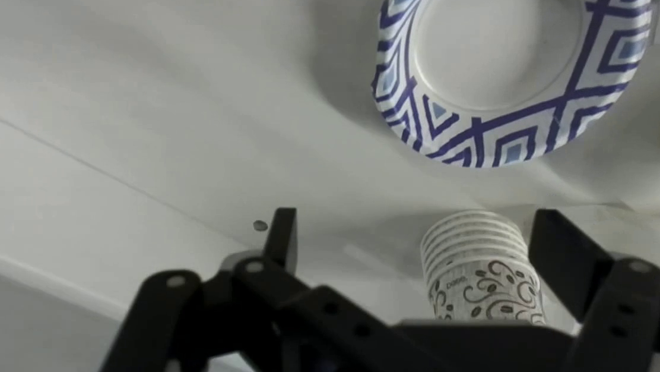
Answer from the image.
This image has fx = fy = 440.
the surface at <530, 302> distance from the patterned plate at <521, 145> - 0.114 m
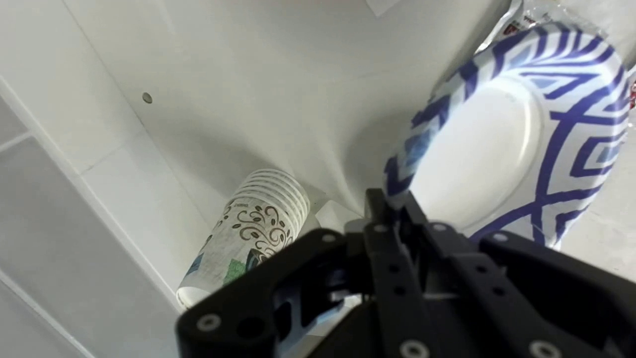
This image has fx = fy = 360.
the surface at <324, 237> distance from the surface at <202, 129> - 0.353 m
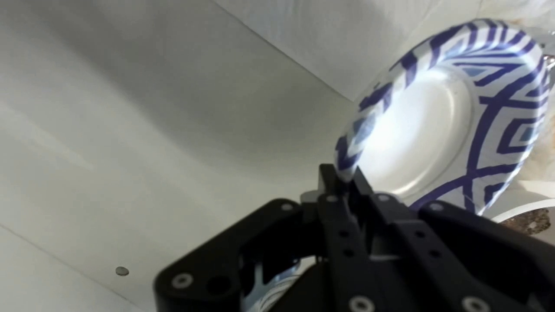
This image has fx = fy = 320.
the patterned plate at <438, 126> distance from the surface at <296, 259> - 0.133 m
